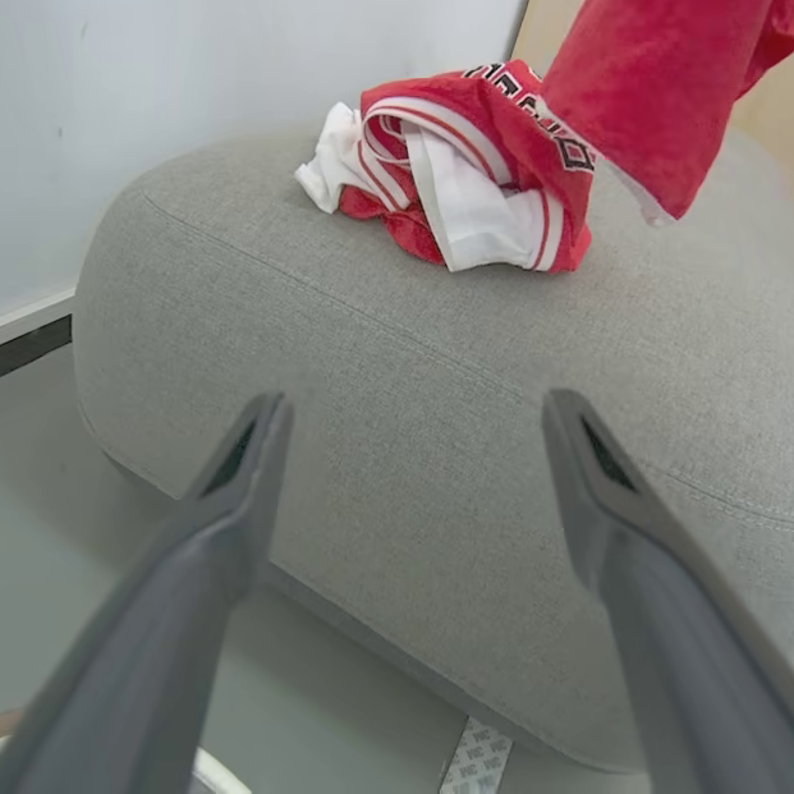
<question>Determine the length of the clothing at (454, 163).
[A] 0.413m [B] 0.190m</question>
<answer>[B]</answer>
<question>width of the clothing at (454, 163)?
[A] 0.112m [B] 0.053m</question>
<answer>[A]</answer>
